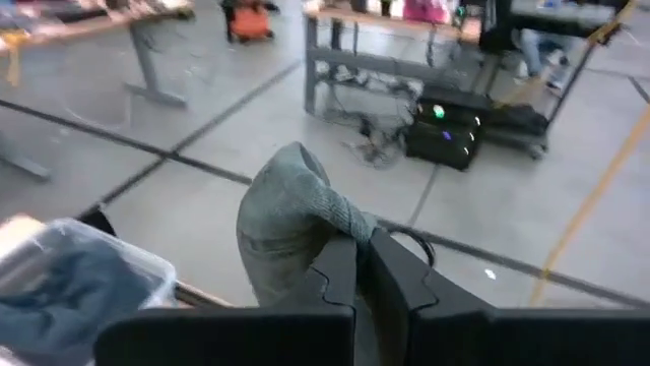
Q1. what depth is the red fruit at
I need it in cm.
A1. No red fruit in view, so I can't say.

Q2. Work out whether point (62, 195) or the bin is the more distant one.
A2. That would be point (62, 195).

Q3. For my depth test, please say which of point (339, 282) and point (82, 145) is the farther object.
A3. Point (82, 145), by depth.

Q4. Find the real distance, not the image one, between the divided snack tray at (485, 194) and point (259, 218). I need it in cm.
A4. No divided snack tray in view, so I can't say.

